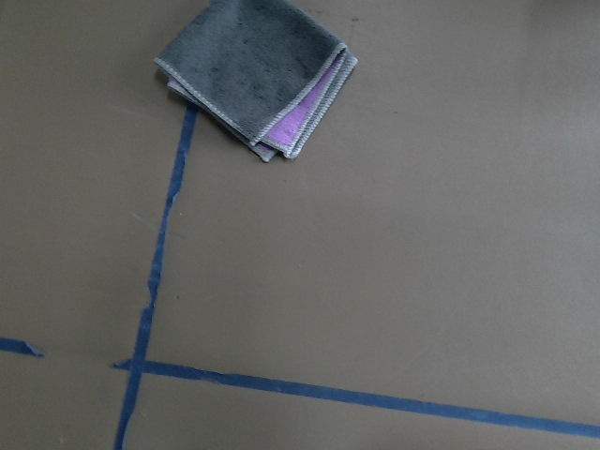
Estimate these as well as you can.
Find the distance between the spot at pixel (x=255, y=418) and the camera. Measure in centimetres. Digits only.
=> 34.4
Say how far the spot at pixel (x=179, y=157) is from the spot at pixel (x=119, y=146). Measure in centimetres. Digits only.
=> 5.1
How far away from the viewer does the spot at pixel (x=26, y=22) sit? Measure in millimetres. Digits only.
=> 375
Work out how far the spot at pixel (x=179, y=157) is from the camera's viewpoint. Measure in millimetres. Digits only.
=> 367
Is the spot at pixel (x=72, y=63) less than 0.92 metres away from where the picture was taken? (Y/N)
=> Y
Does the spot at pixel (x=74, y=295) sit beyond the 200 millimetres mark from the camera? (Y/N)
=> Y
